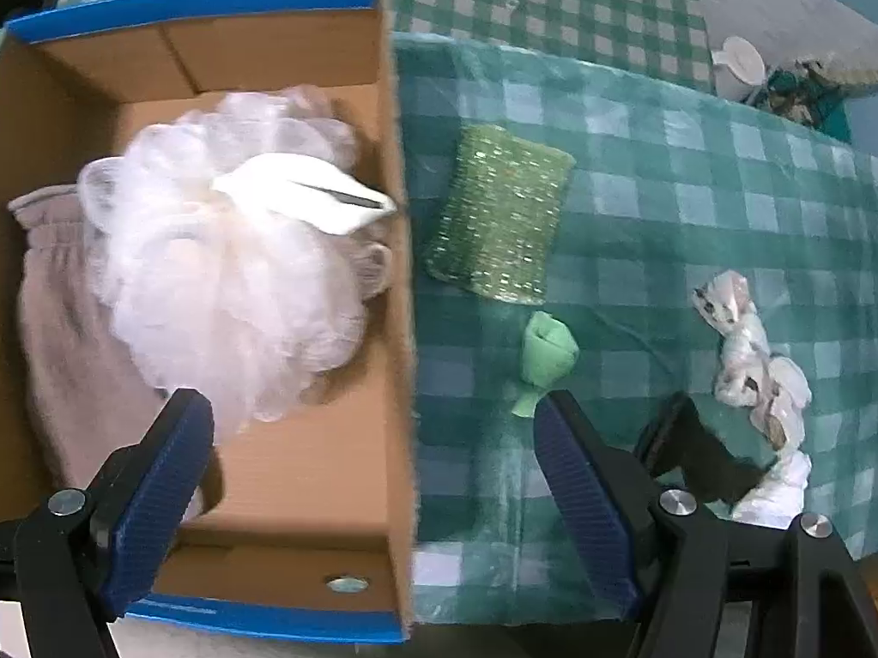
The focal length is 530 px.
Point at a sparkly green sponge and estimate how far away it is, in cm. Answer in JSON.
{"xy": [494, 219], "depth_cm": 31.0}
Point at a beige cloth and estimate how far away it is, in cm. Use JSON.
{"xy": [65, 347], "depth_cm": 25.5}
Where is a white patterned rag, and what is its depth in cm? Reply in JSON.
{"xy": [760, 373], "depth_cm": 26.9}
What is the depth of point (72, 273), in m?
0.255
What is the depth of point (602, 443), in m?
0.088
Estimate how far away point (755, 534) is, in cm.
6.1
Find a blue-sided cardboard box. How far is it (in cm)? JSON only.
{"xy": [288, 502], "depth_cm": 28.3}
